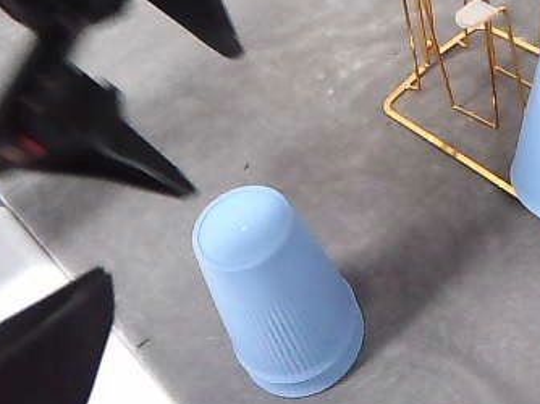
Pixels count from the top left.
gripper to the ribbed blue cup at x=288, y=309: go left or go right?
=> left
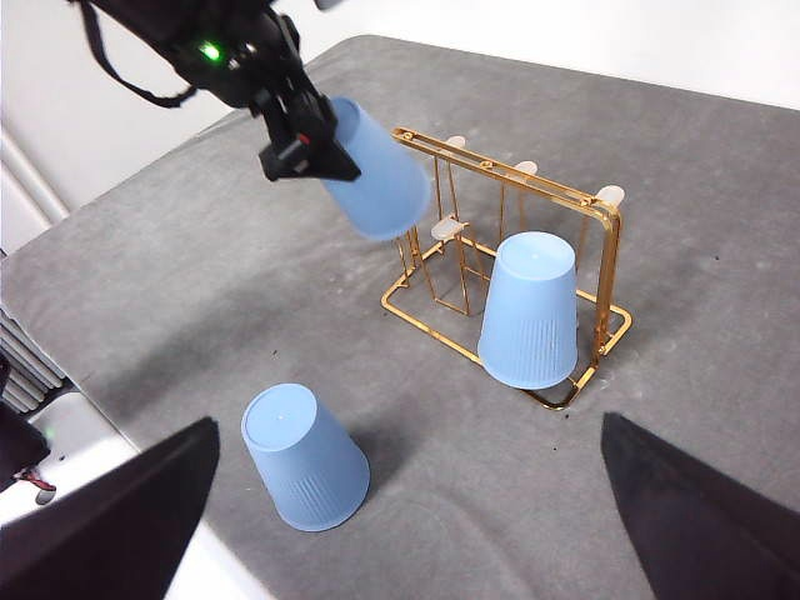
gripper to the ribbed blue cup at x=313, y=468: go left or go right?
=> left
